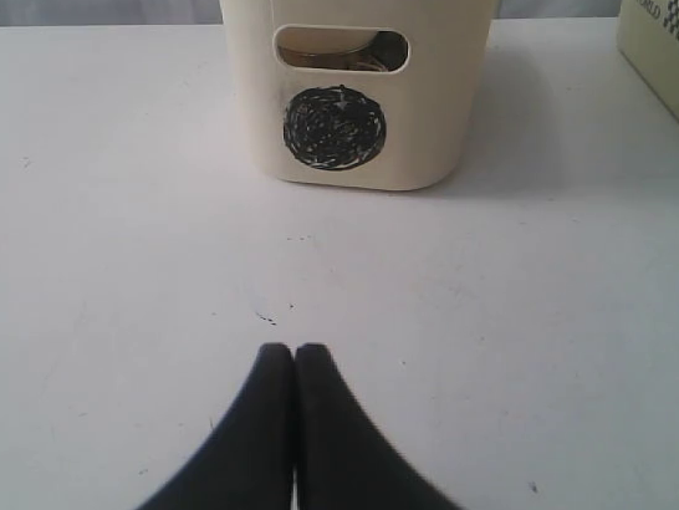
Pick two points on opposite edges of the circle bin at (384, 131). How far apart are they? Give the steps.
Physical size ~ 15.2 cm
Opposite edges: (233, 72), (479, 72)
Size in pixels = 479 - 233 = 246 px
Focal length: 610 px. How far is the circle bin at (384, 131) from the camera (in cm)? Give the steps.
Distance = focal length * physical size / size in pixels = 610 * 15.2 / 246 = 37.7 cm
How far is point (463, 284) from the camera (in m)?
0.35
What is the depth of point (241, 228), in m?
0.40
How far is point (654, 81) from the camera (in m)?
0.51
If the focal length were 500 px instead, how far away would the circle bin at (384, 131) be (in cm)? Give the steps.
Distance = focal length * physical size / size in pixels = 500 * 15.2 / 246 = 30.9 cm
